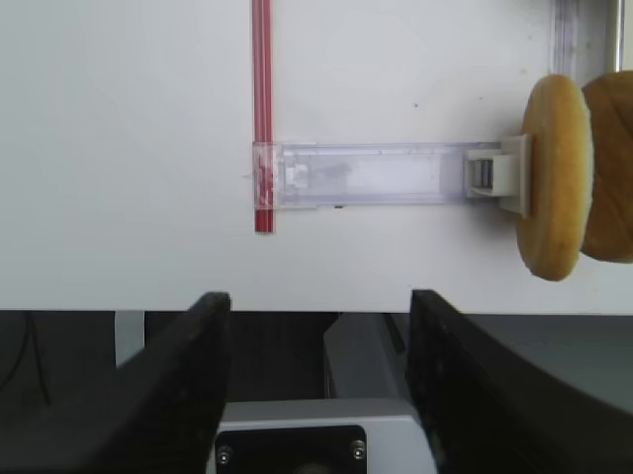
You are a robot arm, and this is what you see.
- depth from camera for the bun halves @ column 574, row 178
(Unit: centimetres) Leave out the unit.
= 18.0
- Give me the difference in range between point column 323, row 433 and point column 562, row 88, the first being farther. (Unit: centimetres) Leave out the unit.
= 7.0
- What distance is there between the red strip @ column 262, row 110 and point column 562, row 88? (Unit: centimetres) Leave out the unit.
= 15.2
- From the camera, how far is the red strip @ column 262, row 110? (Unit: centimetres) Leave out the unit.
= 27.6
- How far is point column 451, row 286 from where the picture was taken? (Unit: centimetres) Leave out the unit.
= 28.6
